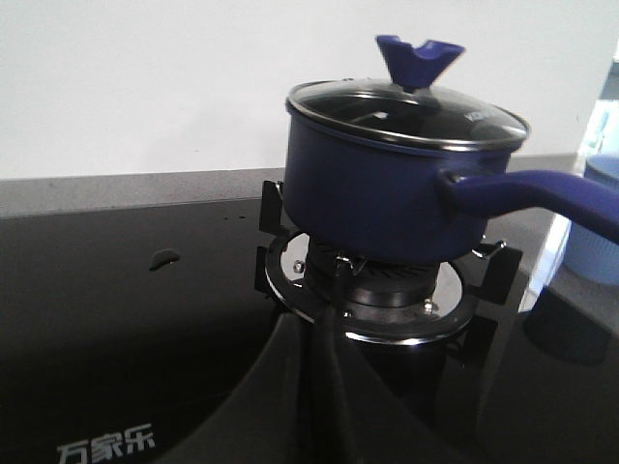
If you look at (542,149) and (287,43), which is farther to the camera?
(542,149)

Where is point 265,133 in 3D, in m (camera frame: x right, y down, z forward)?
(-0.055, -0.097, 0.589)

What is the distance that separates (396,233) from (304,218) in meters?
0.068

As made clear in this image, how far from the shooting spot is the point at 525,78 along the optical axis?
71.3 centimetres

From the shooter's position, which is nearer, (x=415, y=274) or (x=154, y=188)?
(x=415, y=274)

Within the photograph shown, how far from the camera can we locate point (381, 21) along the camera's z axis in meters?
0.579

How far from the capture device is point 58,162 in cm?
50.9

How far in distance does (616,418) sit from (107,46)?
517mm

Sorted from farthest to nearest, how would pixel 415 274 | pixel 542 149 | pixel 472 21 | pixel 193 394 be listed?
pixel 542 149 > pixel 472 21 > pixel 415 274 > pixel 193 394

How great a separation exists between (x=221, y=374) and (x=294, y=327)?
0.215 m

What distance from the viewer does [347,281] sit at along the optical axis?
0.337 m

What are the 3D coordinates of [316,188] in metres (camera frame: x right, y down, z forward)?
(0.004, -0.016, 0.316)

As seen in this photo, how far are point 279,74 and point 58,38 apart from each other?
227 mm

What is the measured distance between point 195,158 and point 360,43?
9.55 inches

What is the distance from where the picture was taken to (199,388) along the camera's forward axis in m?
0.283

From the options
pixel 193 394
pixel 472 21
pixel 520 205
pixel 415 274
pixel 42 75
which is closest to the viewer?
pixel 520 205

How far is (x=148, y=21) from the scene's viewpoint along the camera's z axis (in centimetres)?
48.0

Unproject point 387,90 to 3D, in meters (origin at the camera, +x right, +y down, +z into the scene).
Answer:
(0.053, -0.084, 0.328)

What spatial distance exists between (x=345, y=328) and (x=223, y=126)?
12.54 inches

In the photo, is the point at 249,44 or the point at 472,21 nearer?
the point at 249,44

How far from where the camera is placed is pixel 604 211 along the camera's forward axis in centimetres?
19.7

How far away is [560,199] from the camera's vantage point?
8.46 inches

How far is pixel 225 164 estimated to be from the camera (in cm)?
58.8
